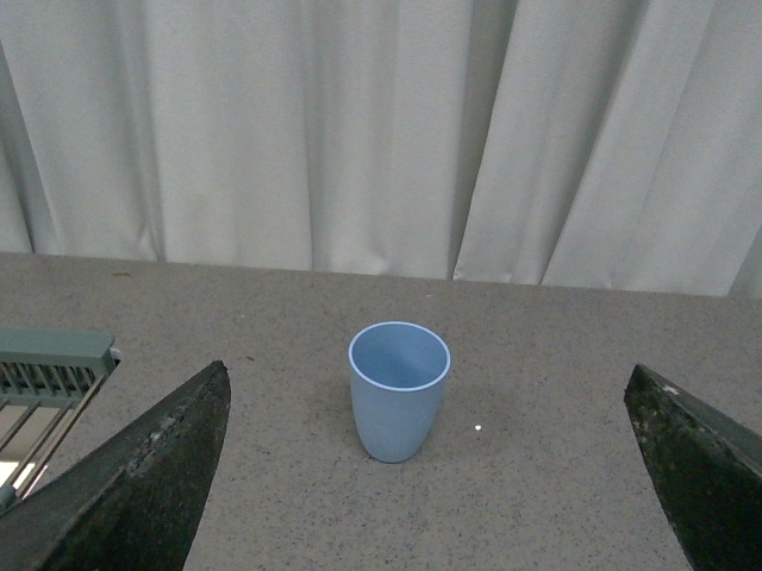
[INFO] the blue cup forward distance from tips along the gripper's axis: 17.8 cm
